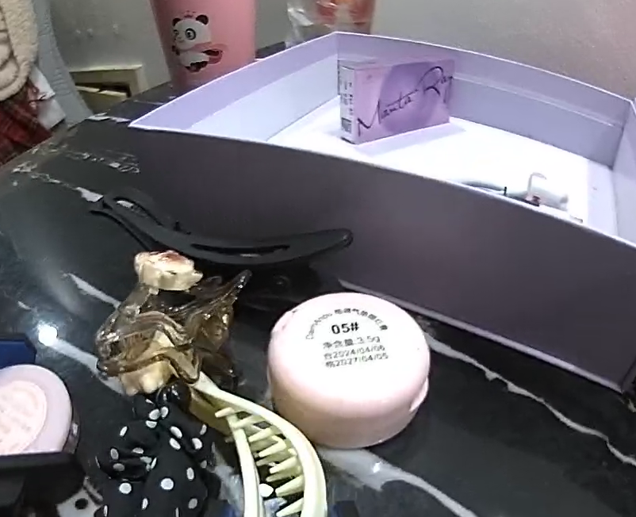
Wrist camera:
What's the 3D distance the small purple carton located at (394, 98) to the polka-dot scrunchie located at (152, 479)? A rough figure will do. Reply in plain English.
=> ~10 in
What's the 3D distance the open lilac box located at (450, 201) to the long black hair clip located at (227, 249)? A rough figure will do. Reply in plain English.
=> ~3 in
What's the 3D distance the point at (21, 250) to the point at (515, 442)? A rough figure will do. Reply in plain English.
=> ~10 in
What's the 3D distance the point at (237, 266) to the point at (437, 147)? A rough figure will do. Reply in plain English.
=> ~7 in
